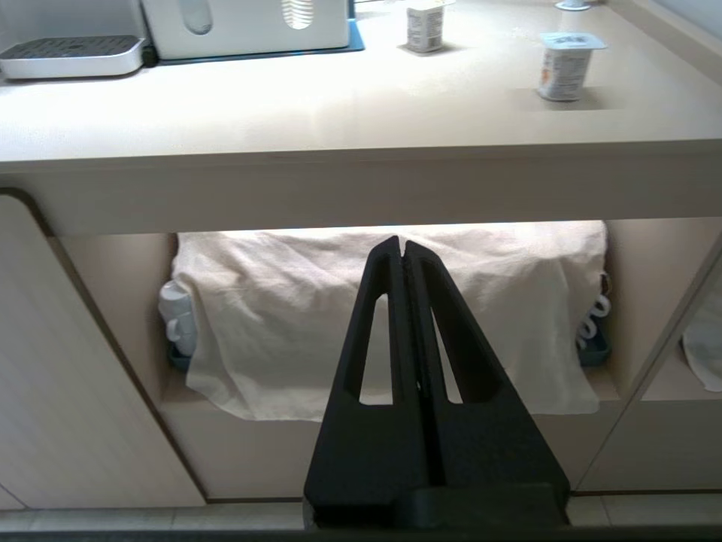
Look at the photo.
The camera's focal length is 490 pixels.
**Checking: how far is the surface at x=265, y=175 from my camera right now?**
0.518 m.

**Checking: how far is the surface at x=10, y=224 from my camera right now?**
0.548 m.

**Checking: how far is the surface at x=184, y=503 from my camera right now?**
1.068 m.

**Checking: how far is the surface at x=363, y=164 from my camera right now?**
0.509 m.

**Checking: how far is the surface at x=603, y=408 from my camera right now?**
0.849 m.

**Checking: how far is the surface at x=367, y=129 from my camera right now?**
0.531 m.

